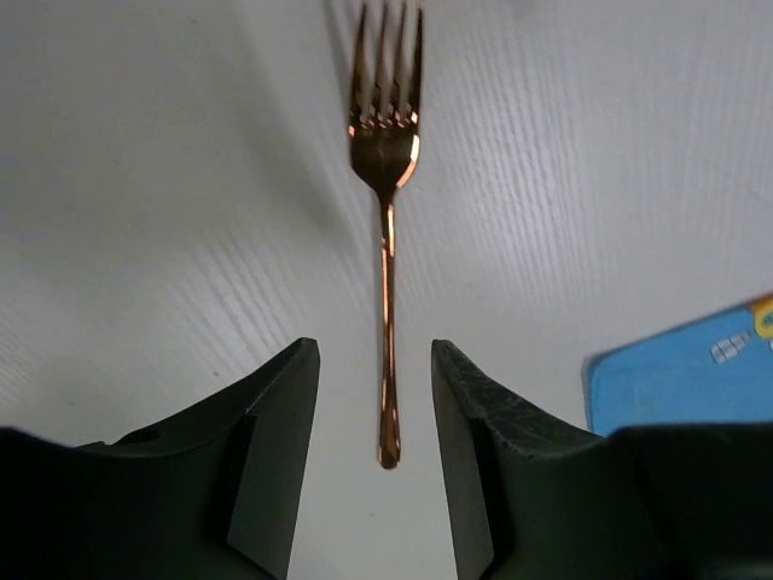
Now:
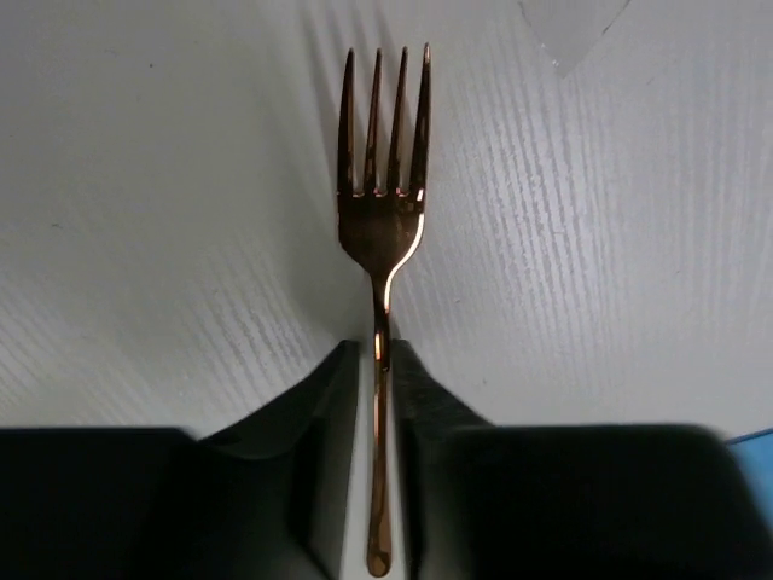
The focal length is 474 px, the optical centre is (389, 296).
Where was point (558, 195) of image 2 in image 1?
[521, 117]
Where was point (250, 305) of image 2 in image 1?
[278, 221]
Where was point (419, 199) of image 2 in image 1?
[413, 121]
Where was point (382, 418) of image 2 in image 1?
[387, 317]
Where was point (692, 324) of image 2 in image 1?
[635, 225]
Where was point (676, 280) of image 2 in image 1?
[620, 188]
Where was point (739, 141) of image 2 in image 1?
[661, 68]
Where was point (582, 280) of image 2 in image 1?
[544, 190]
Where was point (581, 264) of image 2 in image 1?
[543, 175]
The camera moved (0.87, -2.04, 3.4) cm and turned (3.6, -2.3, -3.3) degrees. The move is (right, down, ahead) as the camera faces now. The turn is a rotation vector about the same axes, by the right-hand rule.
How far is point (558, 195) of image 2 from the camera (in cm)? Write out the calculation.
In image 1: (521, 117)
Lens distortion: small
With the camera's turn undone = (521, 117) rotated by (-3.6, 2.3, 3.3) degrees = (548, 157)
Shift in y = 157 − 195 = -38 px
Pixels from centre = 157 − 296 = -139 px
Depth = (focal length × move down − pixels from centre × move ahead) ÷ shift = (474 × (-2.04) − (-139) × 3.4) ÷ (-38) = (-966.96 − (-472.6)) ÷ (-38) = -494.36 ÷ (-38) = 13.0 cm
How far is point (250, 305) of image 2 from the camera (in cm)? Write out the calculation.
In image 1: (278, 221)
Lens distortion: small
With the camera's turn undone = (278, 221) rotated by (-3.6, 2.3, 3.3) degrees = (302, 246)
Shift in y = 246 − 305 = -59 px
Pixels from centre = 246 − 296 = -50 px
Depth = (focal length × move down − pixels from centre × move ahead) ÷ shift = (474 × (-2.04) − (-50) × 3.4) ÷ (-59) = (-966.96 − (-170)) ÷ (-59) = -796.96 ÷ (-59) = 13.5 cm
